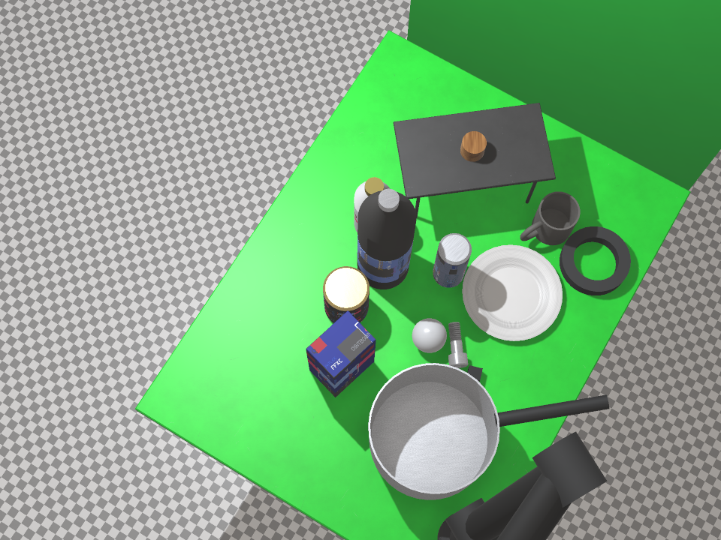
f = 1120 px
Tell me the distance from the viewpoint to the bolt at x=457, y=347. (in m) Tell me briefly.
From the lens, the bolt at x=457, y=347 is about 1.83 m away.
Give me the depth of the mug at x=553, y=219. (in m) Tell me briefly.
The camera is separated from the mug at x=553, y=219 by 1.92 m.
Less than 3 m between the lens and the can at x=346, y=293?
Yes.
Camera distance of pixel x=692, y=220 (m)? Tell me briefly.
The camera is separated from pixel x=692, y=220 by 2.69 m.
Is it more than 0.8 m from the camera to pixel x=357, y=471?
Yes.
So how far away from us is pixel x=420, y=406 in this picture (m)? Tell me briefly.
The camera is separated from pixel x=420, y=406 by 1.82 m.
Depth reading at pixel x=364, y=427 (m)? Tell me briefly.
From the viewpoint of this photo, pixel x=364, y=427 is 1.81 m away.
